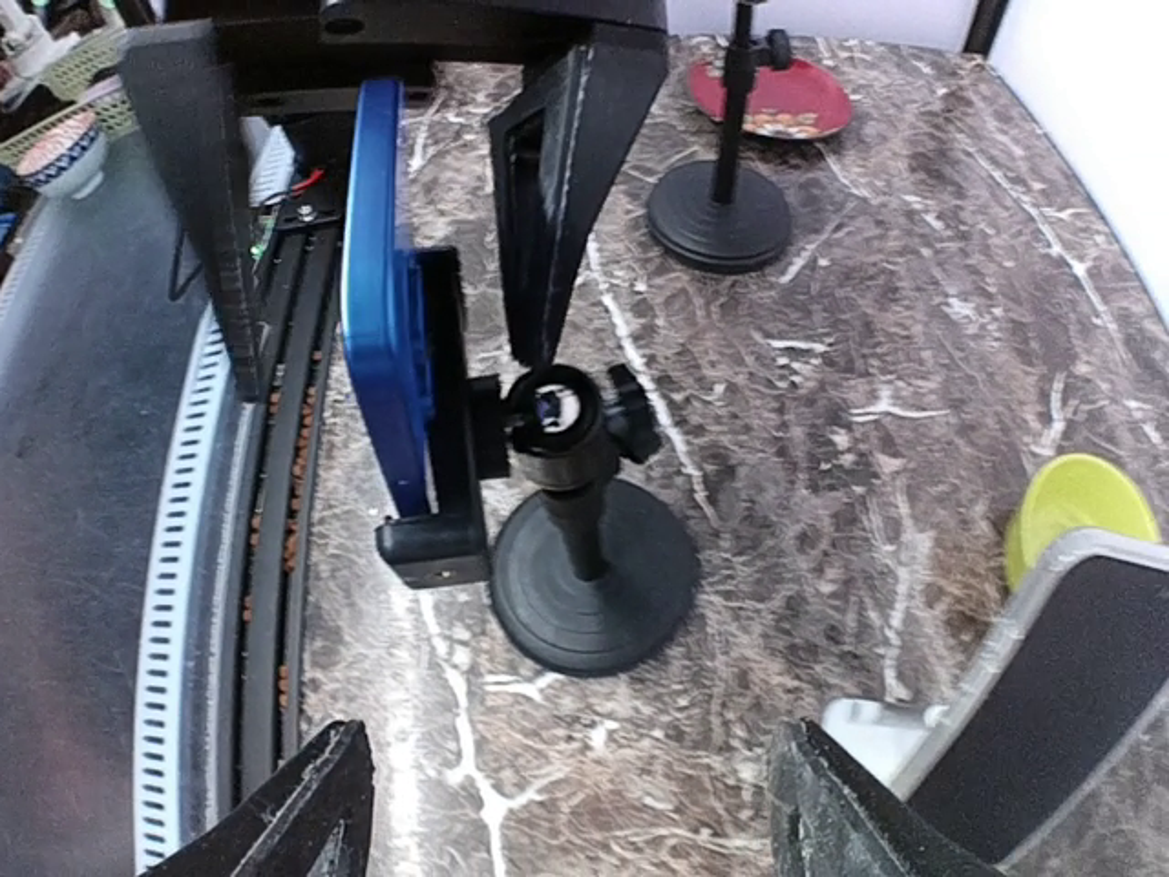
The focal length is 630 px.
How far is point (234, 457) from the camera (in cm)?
38.7
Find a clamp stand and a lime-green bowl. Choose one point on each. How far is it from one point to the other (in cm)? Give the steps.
Clamp stand: pixel (594, 580), depth ≈ 31.9 cm
Lime-green bowl: pixel (1078, 492), depth ≈ 29.8 cm
Difference across the image ≈ 30.6 cm
Depth difference = 31.9 - 29.8 = 2.1 cm
Total distance = sqrt(difference across the image^2 + depth difference^2) = sqrt(30.6^2 + 2.1^2) = 30.7 cm
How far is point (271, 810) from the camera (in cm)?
6.4
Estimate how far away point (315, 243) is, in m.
0.47
